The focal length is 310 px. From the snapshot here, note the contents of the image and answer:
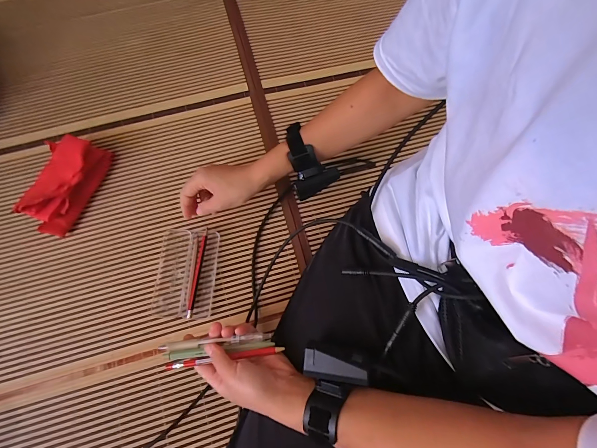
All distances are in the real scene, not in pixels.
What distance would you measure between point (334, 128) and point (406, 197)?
13.0 centimetres

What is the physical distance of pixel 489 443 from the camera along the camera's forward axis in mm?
247

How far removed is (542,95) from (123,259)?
537mm

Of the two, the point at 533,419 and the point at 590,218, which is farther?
the point at 533,419

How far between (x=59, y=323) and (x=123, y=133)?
32.6 cm

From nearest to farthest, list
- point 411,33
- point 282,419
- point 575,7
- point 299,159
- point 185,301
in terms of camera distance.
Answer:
1. point 575,7
2. point 411,33
3. point 282,419
4. point 299,159
5. point 185,301

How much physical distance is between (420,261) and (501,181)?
15.9 cm

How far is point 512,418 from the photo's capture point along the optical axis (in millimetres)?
258

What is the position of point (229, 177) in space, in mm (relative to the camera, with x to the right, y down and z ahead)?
(-96, -64, 431)

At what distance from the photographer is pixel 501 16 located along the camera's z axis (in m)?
0.20

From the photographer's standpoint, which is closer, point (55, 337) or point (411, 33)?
point (411, 33)

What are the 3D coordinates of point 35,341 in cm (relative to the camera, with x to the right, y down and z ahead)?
(-38.2, 17.0, 45.1)

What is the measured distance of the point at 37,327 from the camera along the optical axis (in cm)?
46.0

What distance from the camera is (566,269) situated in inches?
7.99

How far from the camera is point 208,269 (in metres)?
0.49

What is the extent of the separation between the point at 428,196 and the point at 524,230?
0.14 metres

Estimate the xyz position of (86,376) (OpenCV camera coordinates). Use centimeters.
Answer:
(-29.8, 21.3, 43.5)

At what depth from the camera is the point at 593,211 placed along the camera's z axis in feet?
0.61

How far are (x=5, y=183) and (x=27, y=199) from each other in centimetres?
13.5

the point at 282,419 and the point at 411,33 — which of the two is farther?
the point at 282,419

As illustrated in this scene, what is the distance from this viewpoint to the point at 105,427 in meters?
0.42

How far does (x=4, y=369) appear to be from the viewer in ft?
1.43

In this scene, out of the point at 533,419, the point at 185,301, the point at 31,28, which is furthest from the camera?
the point at 31,28
